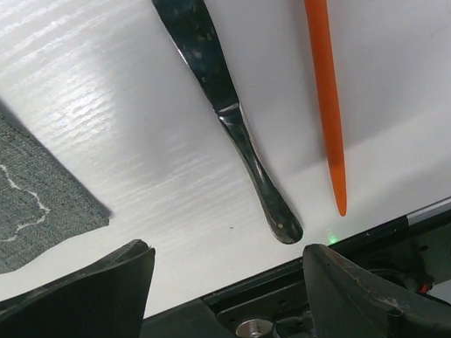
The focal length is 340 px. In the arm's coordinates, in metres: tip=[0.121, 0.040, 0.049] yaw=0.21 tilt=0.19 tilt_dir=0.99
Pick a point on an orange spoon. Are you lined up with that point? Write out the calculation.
Orange spoon: pixel (335, 127)
Spot straight below the gripper: (217, 190)
Gap right in the image ≈ 0.054 m
Gap up in the image ≈ 0.037 m
Image right, in the arm's axes = (cos(yaw), sin(yaw)) = (cos(0.21), sin(0.21)) = (0.978, 0.208)
Image up, in the arm's axes = (-sin(yaw), cos(yaw)) = (-0.208, 0.978)
Move = gap right × image right + gap up × image up = 0.054 × (0.978, 0.208) + 0.037 × (-0.208, 0.978) = (0.045, 0.047) m
Goal = tip + move = (0.121, 0.040) + (0.045, 0.047) = (0.166, 0.087) m
Distance to move = √(0.045² + 0.047²) = 0.065 m
Lined up (within 0.02 m)? 0.065 ≥ 0.02, so no
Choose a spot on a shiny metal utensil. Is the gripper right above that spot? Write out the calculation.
Shiny metal utensil: pixel (185, 17)
Spot straight below the gripper: (217, 190)
Gap right in the image ≈ -0.010 m
Gap up in the image ≈ 0.083 m
Image right, in the arm's axes = (cos(yaw), sin(yaw)) = (cos(0.21), sin(0.21)) = (0.978, 0.208)
Image up, in the arm's axes = (-sin(yaw), cos(yaw)) = (-0.208, 0.978)
Move = gap right × image right + gap up × image up = -0.010 × (0.978, 0.208) + 0.083 × (-0.208, 0.978) = (-0.027, 0.079) m
Goal = tip + move = (0.121, 0.040) + (-0.027, 0.079) = (0.094, 0.119) m
Distance to move = √((-0.027)² + 0.079²) = 0.083 m
Lined up (within 0.02 m)? 0.083 ≥ 0.02, so no
